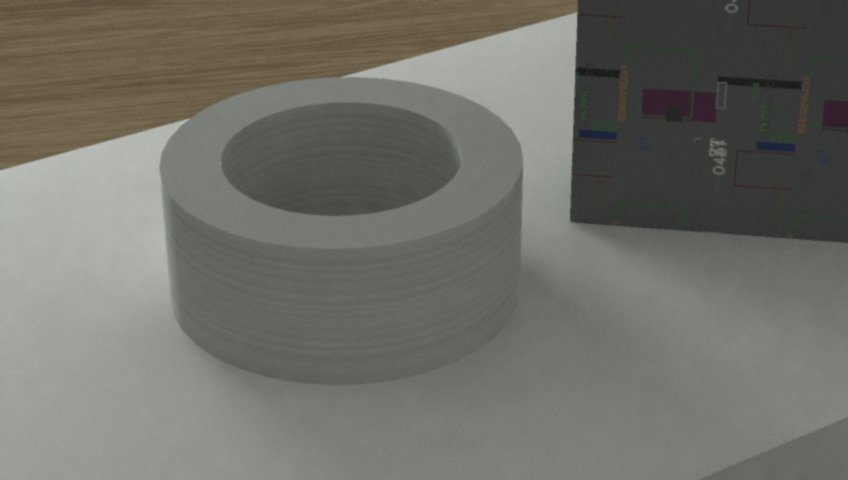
Q: Judging by the image, how wide do you think the roll of tape seen at [343, 268] is? Round it.
A: 11cm
Q: From the camera, how far is the roll of tape seen at [343, 268]? Round it.
A: 58cm
